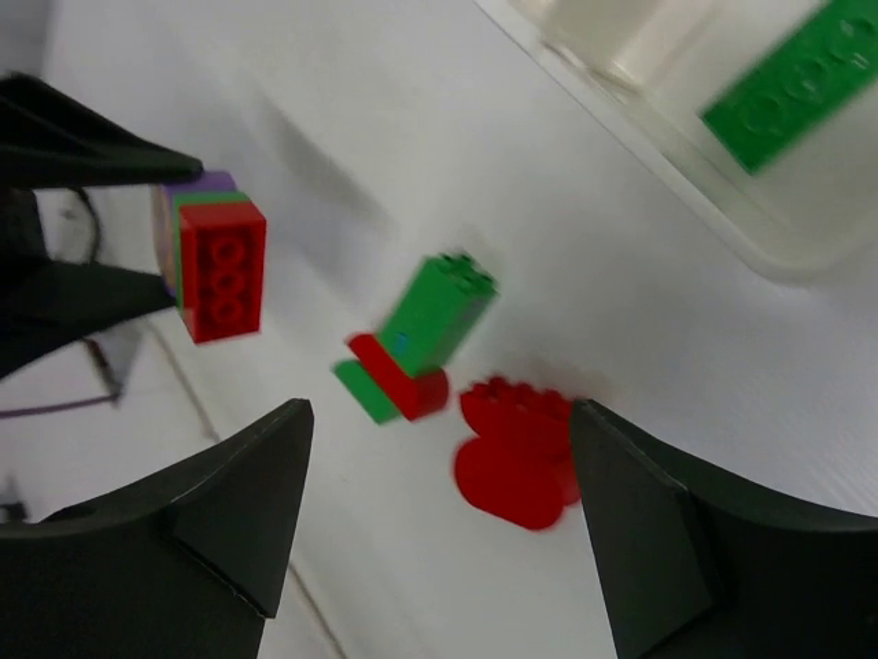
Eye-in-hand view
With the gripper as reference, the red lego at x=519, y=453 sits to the right.
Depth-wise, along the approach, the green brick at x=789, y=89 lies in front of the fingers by four inches.
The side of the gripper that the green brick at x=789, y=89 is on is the right.
